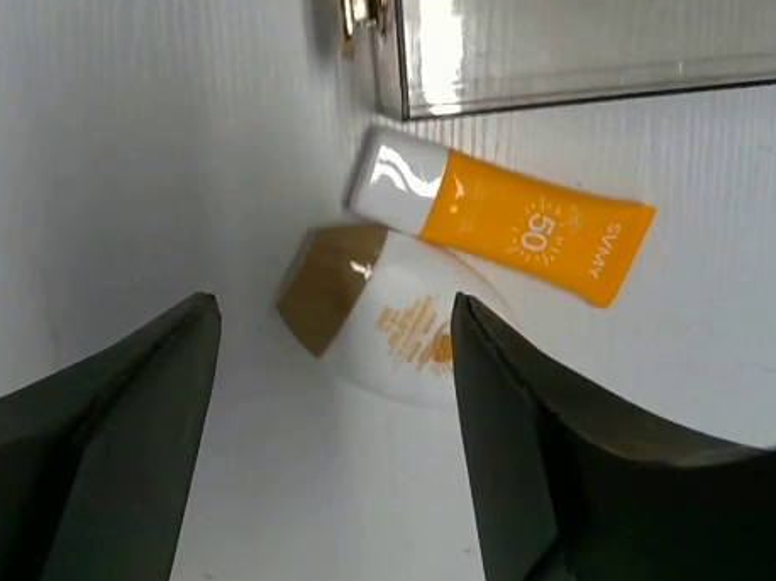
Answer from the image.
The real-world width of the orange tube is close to thirty-five millimetres.
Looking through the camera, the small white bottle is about two hundred forty-three millimetres away.
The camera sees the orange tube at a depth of two hundred forty-seven millimetres.
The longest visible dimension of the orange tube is one hundred seventeen millimetres.
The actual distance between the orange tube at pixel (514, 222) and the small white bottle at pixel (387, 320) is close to sixty millimetres.
